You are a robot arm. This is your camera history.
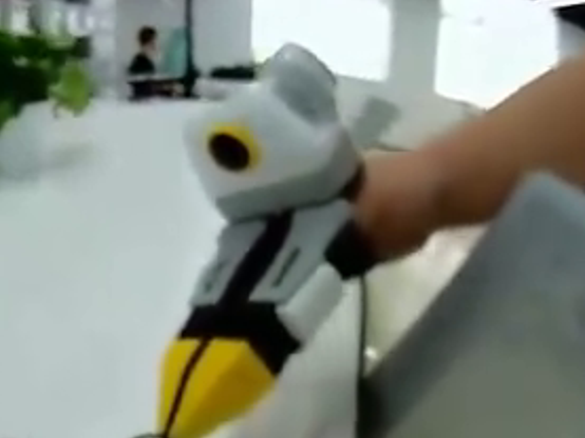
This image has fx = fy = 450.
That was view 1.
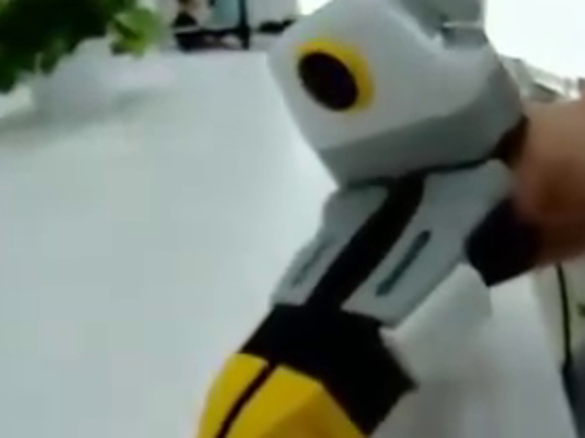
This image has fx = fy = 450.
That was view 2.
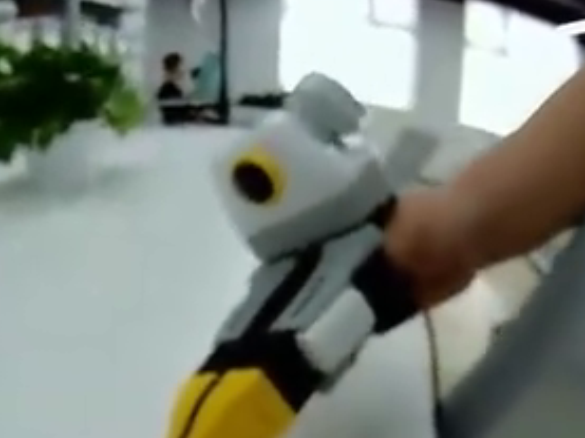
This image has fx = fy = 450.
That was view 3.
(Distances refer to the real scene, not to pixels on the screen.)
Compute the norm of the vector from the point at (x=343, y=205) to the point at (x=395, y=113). approximately 5.02 m
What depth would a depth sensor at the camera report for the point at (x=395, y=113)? approximately 4.93 m
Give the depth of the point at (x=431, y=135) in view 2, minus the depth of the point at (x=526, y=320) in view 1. -0.10 m
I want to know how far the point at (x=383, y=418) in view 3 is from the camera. approximately 0.28 m
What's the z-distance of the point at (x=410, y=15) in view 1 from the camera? approximately 4.63 m
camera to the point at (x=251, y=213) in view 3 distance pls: approximately 0.22 m
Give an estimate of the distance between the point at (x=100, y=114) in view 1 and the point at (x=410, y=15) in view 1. approximately 4.33 m
